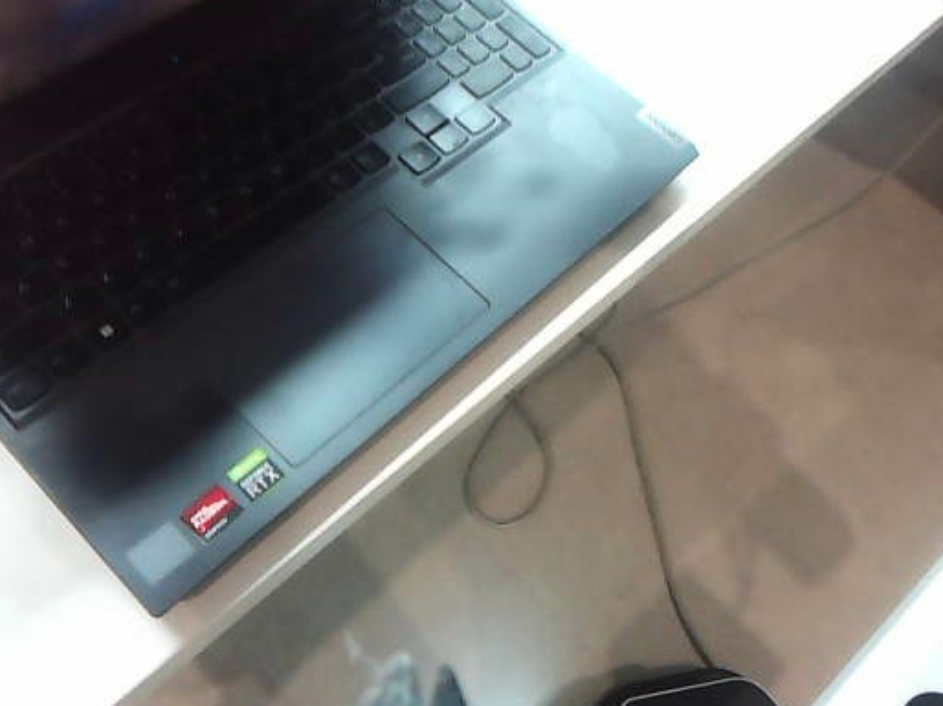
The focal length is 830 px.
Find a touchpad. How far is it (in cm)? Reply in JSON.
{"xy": [342, 325], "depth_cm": 38.4}
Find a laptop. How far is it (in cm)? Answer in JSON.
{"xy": [235, 173], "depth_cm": 41.2}
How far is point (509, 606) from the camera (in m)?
1.102
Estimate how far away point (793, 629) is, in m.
1.152
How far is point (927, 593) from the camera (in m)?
0.398
